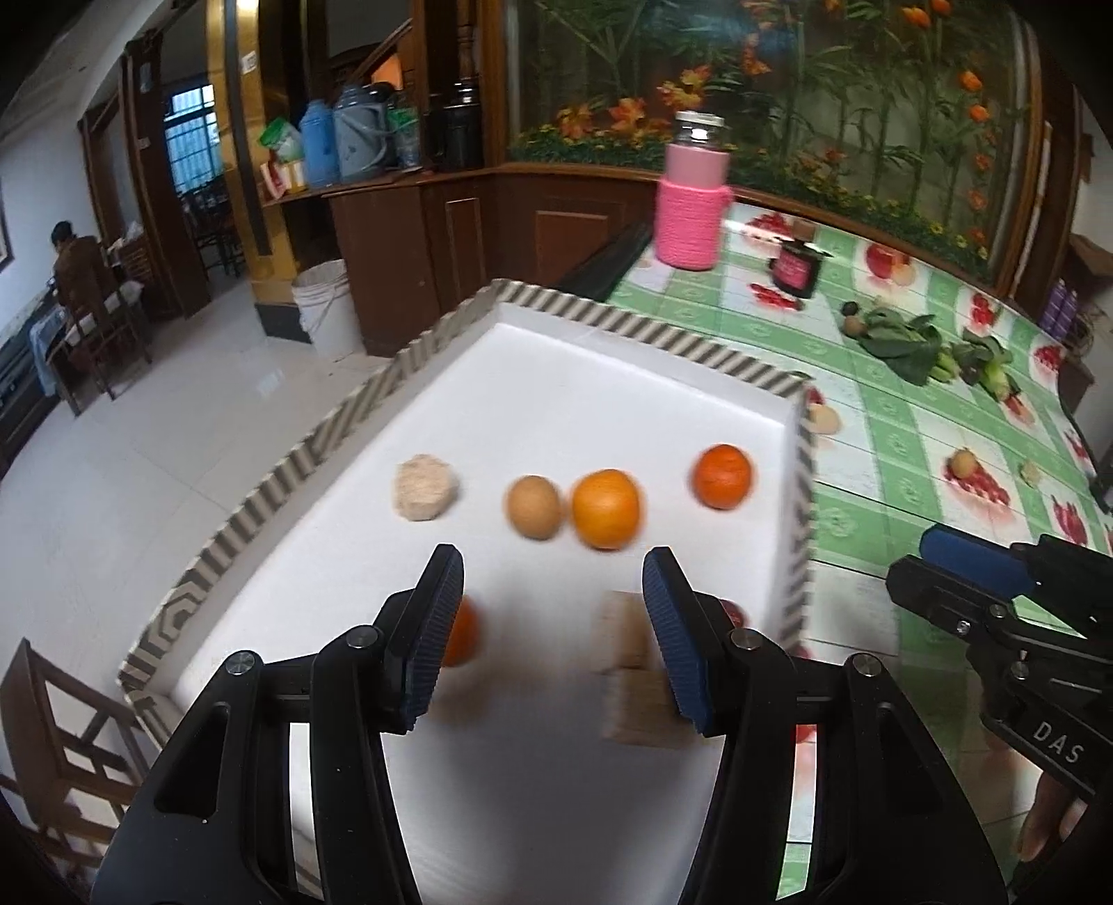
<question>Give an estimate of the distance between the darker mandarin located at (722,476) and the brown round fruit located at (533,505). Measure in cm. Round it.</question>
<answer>roughly 9 centimetres</answer>
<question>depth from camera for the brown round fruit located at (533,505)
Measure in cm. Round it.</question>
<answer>roughly 18 centimetres</answer>
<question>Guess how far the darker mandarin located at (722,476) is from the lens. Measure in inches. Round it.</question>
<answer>roughly 8 inches</answer>
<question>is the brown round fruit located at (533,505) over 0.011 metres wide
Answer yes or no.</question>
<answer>yes</answer>
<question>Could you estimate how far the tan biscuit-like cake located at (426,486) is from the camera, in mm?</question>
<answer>roughly 186 millimetres</answer>
